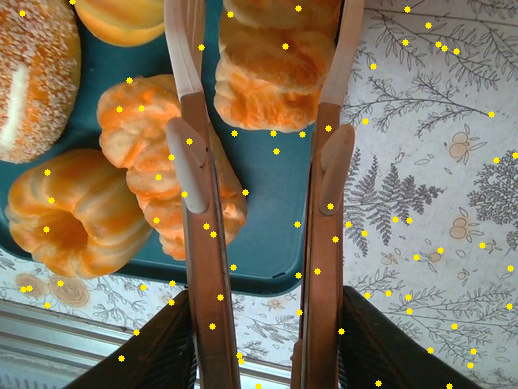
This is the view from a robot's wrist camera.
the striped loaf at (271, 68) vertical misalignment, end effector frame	5.9 cm up.
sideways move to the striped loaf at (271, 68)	0.3 cm right.
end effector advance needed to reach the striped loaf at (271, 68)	8.7 cm.
